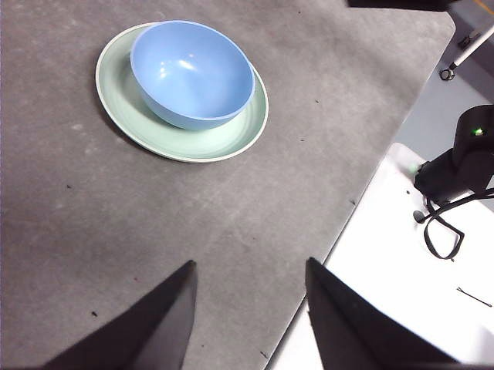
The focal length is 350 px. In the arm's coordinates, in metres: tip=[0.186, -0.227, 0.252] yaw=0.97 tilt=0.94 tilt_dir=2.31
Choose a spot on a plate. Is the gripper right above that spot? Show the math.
Plate: at (232, 135)
Going straight down, the gripper lands at: (178, 347)
Gap right in the picture ≈ 0.039 m
Gap up in the picture ≈ 0.234 m
Picture right, in the arm's axes = (cos(yaw), sin(yaw)) = (cos(0.97), sin(0.97)) = (0.565, 0.825)
Picture up, in the arm's axes = (-sin(yaw), cos(yaw)) = (-0.825, 0.565)
Move = gap right × picture right + gap up × picture up = 0.039 × (0.565, 0.825) + 0.234 × (-0.825, 0.565) = (-0.171, 0.164) m
New position = tip + move = (0.186, -0.227) + (-0.171, 0.164) = (0.015, -0.063) m
Length of the move = √((-0.171)² + 0.164²) = 0.237 m
Lined up (within 0.02 m)? 0.237 ≥ 0.02, so no
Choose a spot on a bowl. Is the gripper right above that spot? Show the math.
Bowl: at (191, 73)
Going straight down, the gripper lands at: (178, 347)
Gap right in the picture ≈ -0.019 m, after correcting for the viewing angle (in raw pixels, the point is right of the landing spot)
Gap up in the picture ≈ 0.311 m
Picture right, in the arm's axes = (cos(yaw), sin(yaw)) = (cos(0.97), sin(0.97)) = (0.565, 0.825)
Picture up, in the arm's axes = (-sin(yaw), cos(yaw)) = (-0.825, 0.565)
Move = gap right × picture right + gap up × picture up = -0.019 × (0.565, 0.825) + 0.311 × (-0.825, 0.565) = (-0.267, 0.160) m
New position = tip + move = (0.186, -0.227) + (-0.267, 0.160) = (-0.081, -0.067) m
Length of the move = √((-0.267)² + 0.160²) = 0.311 m
Lined up (within 0.02 m)? 0.311 ≥ 0.02, so no
